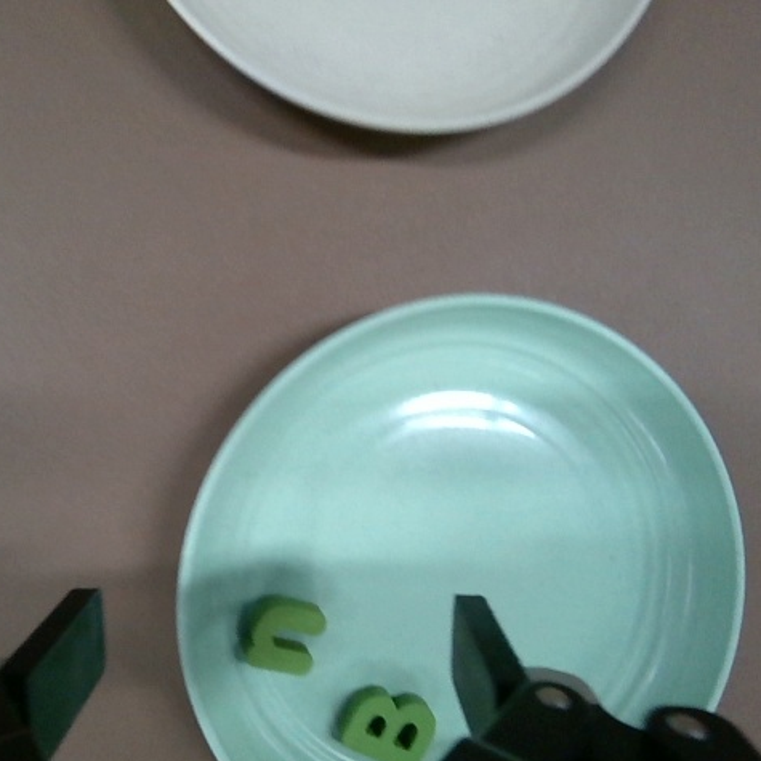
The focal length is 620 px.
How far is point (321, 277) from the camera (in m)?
0.22
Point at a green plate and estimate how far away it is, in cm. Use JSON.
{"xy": [489, 447], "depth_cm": 22.9}
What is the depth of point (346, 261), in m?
0.22
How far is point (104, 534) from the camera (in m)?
0.21
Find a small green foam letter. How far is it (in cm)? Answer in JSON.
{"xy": [385, 728], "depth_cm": 21.6}
